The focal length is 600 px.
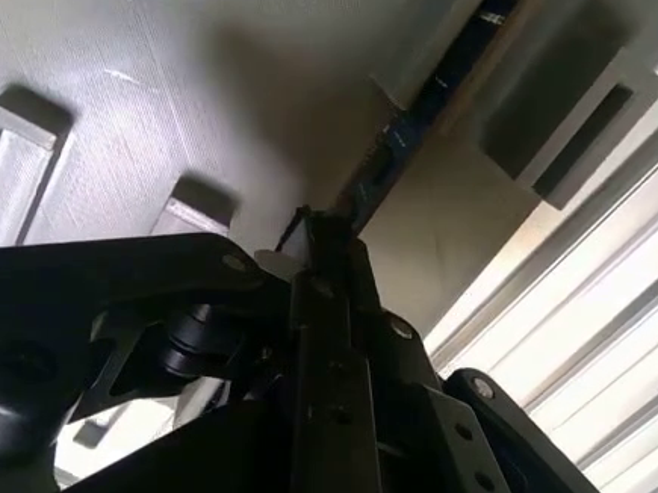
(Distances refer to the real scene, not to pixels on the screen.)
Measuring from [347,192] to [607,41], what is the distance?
2.91 inches

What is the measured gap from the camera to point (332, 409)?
0.080 metres

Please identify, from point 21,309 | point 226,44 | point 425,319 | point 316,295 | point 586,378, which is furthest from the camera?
point 586,378

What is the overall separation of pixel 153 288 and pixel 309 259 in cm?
4.8

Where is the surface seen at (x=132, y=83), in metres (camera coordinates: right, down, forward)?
(-0.049, -0.040, 0.147)

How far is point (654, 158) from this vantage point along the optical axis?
174mm

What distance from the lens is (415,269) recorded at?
17.6cm

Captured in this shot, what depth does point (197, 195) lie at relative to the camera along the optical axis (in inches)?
6.34

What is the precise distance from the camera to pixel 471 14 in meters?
0.136

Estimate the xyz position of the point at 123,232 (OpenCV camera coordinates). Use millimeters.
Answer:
(-57, -4, 163)

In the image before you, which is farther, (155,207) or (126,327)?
(155,207)

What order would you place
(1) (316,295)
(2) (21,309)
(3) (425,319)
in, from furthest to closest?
(3) (425,319)
(1) (316,295)
(2) (21,309)

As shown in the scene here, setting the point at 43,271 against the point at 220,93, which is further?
the point at 220,93

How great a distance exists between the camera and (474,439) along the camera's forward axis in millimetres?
89

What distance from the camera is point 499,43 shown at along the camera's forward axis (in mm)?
132

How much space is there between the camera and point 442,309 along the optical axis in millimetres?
183

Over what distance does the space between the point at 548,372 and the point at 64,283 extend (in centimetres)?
17.3

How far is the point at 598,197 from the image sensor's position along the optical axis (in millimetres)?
179

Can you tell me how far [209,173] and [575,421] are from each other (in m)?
0.159

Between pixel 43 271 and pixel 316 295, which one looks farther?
pixel 316 295

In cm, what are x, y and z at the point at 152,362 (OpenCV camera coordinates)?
(-3.0, 2.0, 10.0)

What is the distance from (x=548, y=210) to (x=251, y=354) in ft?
0.359

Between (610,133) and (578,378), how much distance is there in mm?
103
